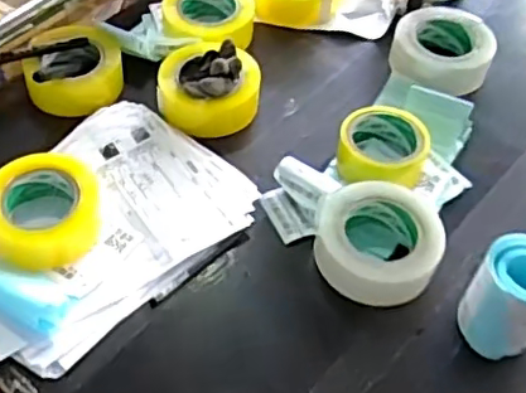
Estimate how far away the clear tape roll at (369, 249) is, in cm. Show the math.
Endpoints: (312, 244), (446, 243)
Physical size ≈ 14.1 cm
Size in pixels = √((446 - 312)² + (244 - 243)²) = 134 px
Focal length ≈ 710 px
Distance = focal length · physical size / size in pixels = 710 · 14.1 / 134 = 74.7 cm
